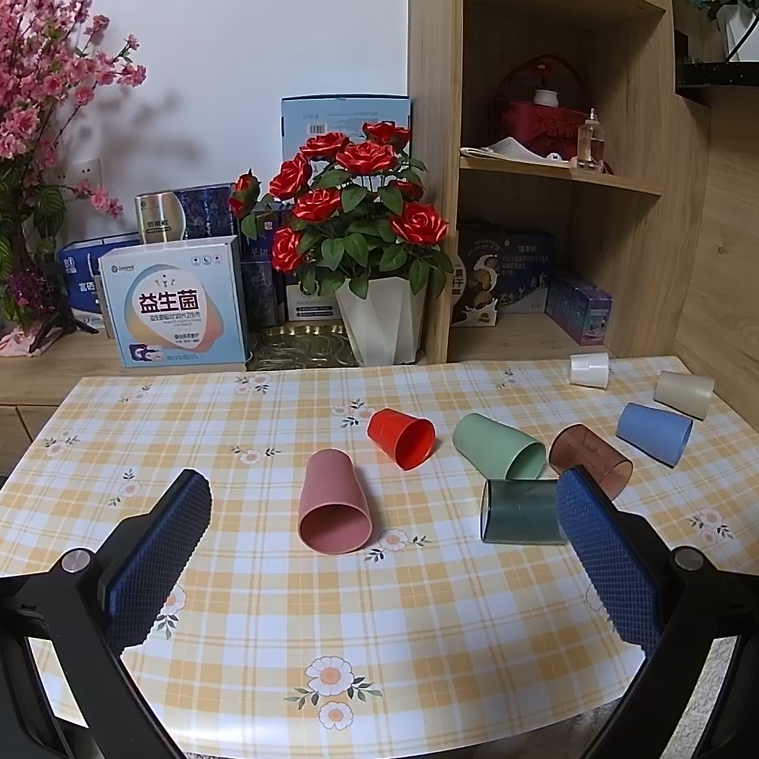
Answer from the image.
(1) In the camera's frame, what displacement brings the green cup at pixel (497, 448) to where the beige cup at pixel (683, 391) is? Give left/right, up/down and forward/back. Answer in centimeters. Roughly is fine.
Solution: Right: 38 centimetres, up: 4 centimetres and forward: 13 centimetres.
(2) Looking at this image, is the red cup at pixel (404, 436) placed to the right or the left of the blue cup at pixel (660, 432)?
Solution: Left.
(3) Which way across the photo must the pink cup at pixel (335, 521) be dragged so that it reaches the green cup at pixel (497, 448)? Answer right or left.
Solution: Right.
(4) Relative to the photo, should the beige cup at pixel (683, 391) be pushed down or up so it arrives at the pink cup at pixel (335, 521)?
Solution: Down.
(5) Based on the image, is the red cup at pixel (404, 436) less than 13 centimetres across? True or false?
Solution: True.
